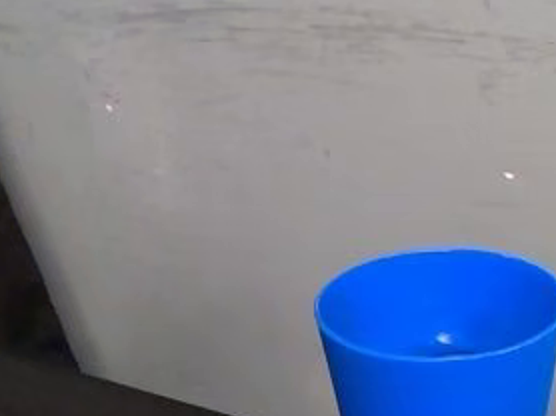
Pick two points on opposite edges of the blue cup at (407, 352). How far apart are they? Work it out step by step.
Real size ≈ 5.7 cm
Opposite edges: (322, 337), (550, 379)
Size in pixels = √((550 − 322)² + (379 − 337)²) = 232 px
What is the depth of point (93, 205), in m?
0.867
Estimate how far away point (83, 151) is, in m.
0.832
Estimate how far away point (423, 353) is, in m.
0.225
